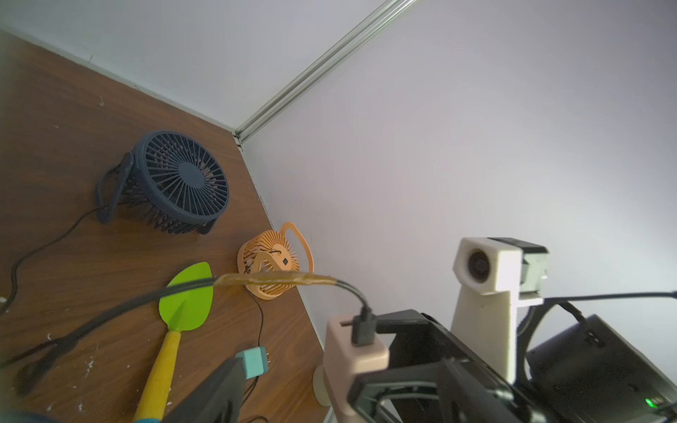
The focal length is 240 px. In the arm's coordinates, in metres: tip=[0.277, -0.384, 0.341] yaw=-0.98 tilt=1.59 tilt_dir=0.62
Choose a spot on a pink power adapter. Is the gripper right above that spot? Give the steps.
Pink power adapter: at (348, 363)
Where the gripper would land: below the picture
Error right in the picture ~ 0.033 m
Error up in the picture ~ 0.027 m
Picture right, in the arm's axes = (cos(yaw), sin(yaw)) = (cos(-0.98), sin(-0.98)) = (0.557, -0.830)
Picture up, in the arm's axes = (-sin(yaw), cos(yaw)) = (0.830, 0.557)
Move = error right * picture right + error up * picture up = 0.033 * (0.557, -0.830) + 0.027 * (0.830, 0.557) = (0.041, -0.012) m
Target = tip + move = (0.277, -0.384) + (0.041, -0.012) = (0.318, -0.396) m
Length of the move = sqrt(0.041**2 + (-0.012)**2) = 0.043 m
Lined up (within 0.02 m)? 0.043 >= 0.02, so no
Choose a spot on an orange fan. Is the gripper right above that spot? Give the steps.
Orange fan: at (275, 260)
Where the gripper would land: below the picture
Error right in the picture ~ 0.053 m
Error up in the picture ~ 0.310 m
Picture right, in the arm's axes = (cos(yaw), sin(yaw)) = (cos(-0.98), sin(-0.98)) = (0.557, -0.830)
Picture up, in the arm's axes = (-sin(yaw), cos(yaw)) = (0.830, 0.557)
Move = error right * picture right + error up * picture up = 0.053 * (0.557, -0.830) + 0.310 * (0.830, 0.557) = (0.287, 0.129) m
Target = tip + move = (0.277, -0.384) + (0.287, 0.129) = (0.564, -0.255) m
Length of the move = sqrt(0.287**2 + 0.129**2) = 0.315 m
Lined up (within 0.02 m)? 0.315 >= 0.02, so no
